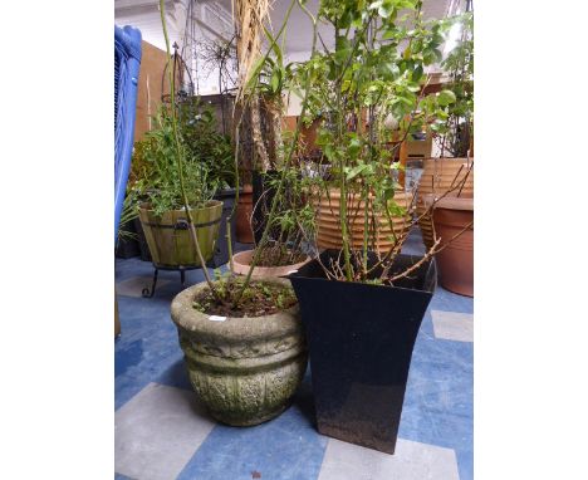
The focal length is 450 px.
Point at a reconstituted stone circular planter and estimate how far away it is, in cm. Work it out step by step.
Location: (241, 360)
Edge pixels: (171, 310), (293, 393)
Size in pixels = sqrt((293 - 171)^2 + (393 - 310)^2) = 148 px
True size: about 33.8 cm
Distance = focal length * true size / size in pixels = 450 * 33.8 / 148 = 102.8 cm
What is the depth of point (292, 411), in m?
1.15
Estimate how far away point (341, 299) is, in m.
0.97
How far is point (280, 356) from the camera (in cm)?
103.2
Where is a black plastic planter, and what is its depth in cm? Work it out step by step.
Location: (361, 348)
Edge pixels: (336, 253), (358, 444)
Size in pixels = sqrt((358 - 336)^2 + (444 - 253)^2) = 192 px
True size: about 42.6 cm
Distance = focal length * true size / size in pixels = 450 * 42.6 / 192 = 99.8 cm
